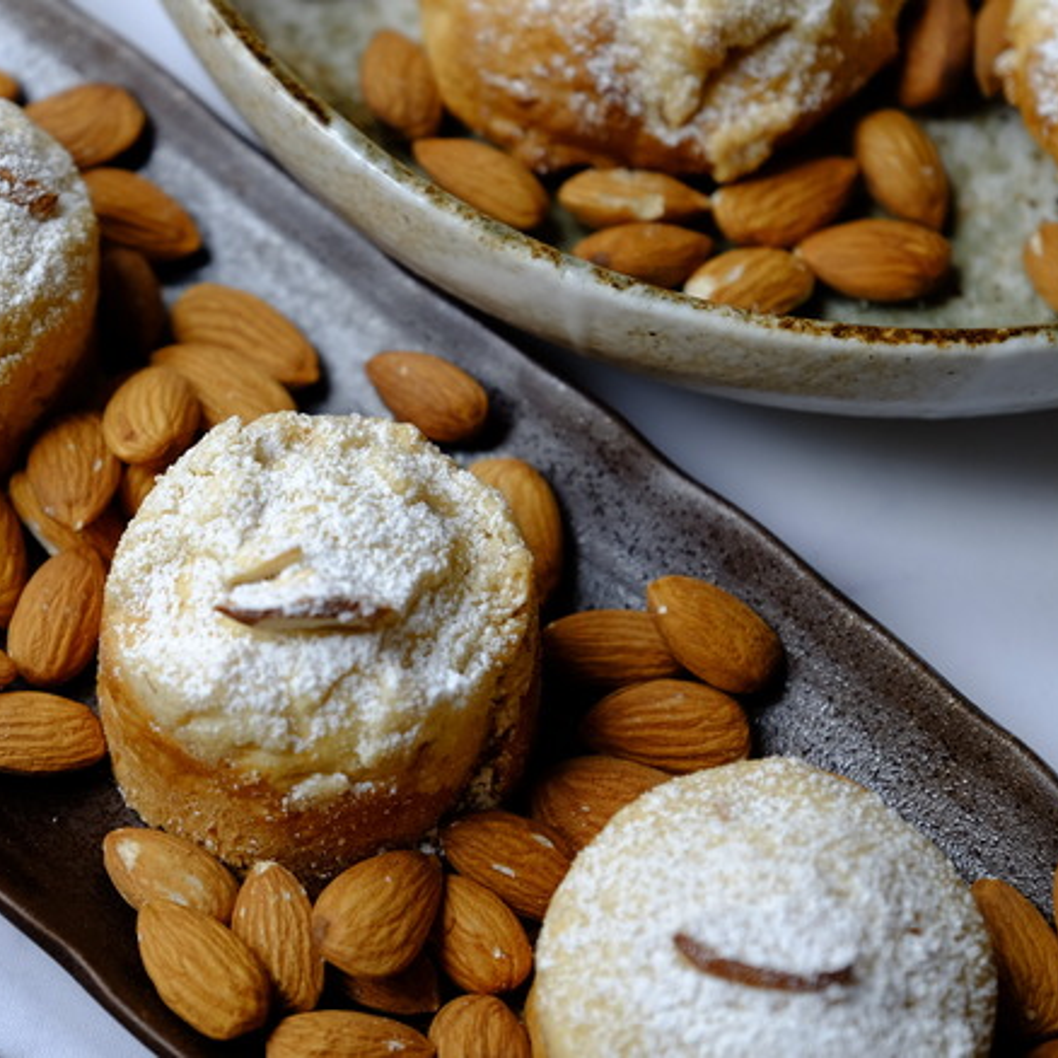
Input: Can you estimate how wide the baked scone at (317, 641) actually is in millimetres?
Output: Roughly 54 millimeters
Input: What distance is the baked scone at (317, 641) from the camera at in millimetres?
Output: Roughly 331 millimeters
